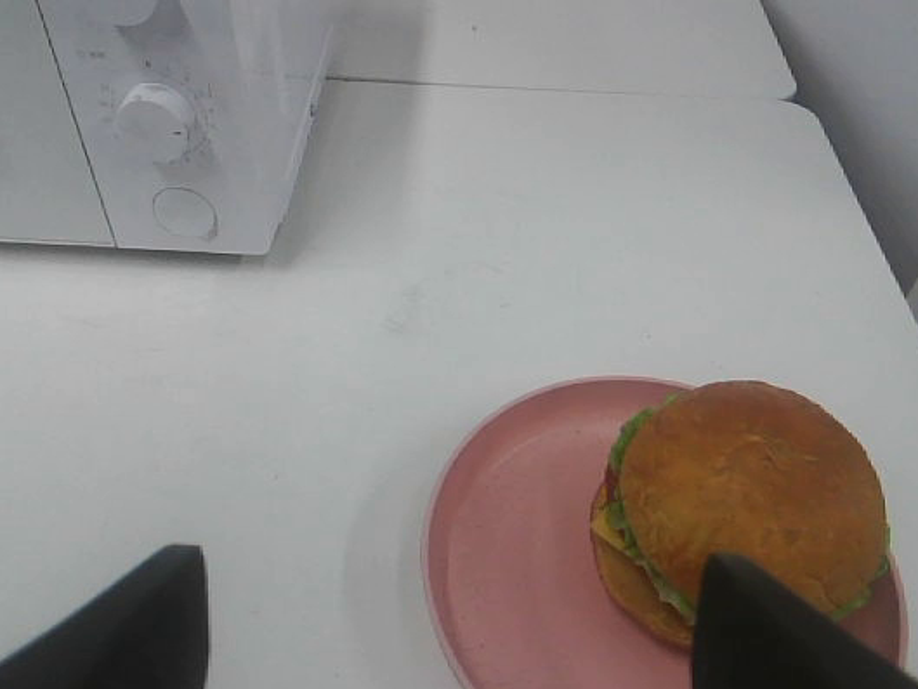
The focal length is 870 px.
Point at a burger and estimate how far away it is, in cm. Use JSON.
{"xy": [754, 488], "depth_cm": 31.4}
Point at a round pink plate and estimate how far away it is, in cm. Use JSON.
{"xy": [512, 589], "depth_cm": 38.8}
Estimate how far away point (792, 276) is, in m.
0.546
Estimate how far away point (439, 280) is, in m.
0.536
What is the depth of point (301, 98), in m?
0.575
